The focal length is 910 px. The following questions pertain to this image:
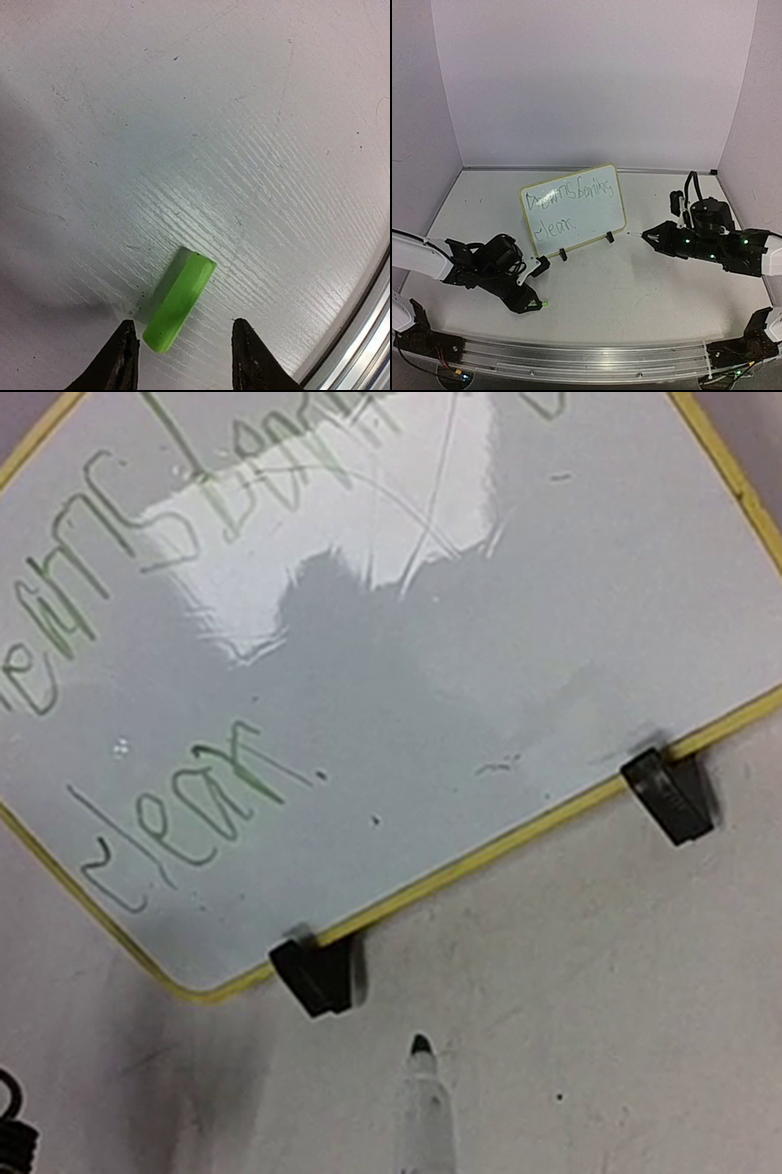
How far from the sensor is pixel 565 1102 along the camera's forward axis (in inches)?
10.98

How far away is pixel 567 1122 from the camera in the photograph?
27.5cm

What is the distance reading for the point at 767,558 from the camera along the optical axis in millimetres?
239

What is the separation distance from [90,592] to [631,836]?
203mm

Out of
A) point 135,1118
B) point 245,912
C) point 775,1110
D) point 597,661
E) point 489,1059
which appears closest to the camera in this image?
point 775,1110

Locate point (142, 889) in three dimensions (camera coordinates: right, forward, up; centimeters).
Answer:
(-10.1, 35.6, -4.2)

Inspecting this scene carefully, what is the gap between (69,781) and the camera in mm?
336

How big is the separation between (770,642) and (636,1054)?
0.441 feet

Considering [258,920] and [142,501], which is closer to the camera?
[142,501]

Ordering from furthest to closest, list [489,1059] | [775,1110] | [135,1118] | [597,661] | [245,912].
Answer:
[135,1118], [245,912], [489,1059], [597,661], [775,1110]

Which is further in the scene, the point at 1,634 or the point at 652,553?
the point at 1,634

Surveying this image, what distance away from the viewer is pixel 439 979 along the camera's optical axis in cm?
33.5

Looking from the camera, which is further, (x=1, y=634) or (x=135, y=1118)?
(x=135, y=1118)

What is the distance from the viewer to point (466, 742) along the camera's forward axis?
292mm

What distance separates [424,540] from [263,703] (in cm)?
7.9

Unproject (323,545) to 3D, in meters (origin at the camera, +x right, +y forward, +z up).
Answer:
(-0.020, 0.268, 0.072)

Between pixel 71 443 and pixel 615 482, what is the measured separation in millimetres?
169

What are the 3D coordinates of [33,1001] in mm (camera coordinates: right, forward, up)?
(-233, 543, -138)

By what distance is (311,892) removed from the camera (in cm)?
33.7

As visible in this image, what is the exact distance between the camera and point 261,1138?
0.364 m

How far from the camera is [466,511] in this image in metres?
0.254

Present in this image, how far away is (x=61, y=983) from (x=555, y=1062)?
1.161 feet

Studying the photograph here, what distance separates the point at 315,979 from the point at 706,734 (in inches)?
6.78
